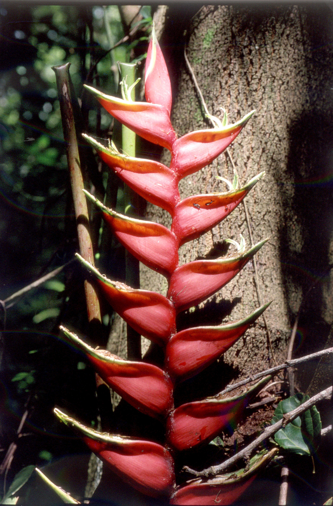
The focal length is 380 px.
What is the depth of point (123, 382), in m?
0.328
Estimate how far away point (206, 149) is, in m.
0.376
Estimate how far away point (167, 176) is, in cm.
36.8
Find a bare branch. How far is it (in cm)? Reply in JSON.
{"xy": [263, 436], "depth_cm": 34.8}
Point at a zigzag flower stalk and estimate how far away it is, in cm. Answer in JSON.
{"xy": [178, 298], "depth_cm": 34.8}
